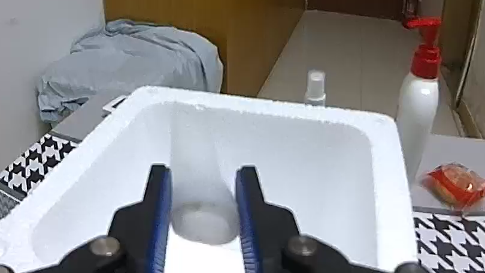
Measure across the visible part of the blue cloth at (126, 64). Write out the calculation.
Real span ≈ 70.3 cm
Endpoints: (36, 84), (215, 46)
Span in pixels = √((215 - 36)² + (84 - 46)²) = 183 px
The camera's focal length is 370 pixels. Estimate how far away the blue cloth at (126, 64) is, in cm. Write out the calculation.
Depth = focal length · real span / span in pixels = 370 · 70.3 / 183 = 142.1 cm
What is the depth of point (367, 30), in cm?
318.1
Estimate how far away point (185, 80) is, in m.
1.31
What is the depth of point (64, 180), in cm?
17.2
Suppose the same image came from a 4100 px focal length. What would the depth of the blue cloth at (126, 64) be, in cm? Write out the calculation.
Depth = focal length · real span / span in pixels = 4100 · 70.3 / 183 = 1575.0 cm
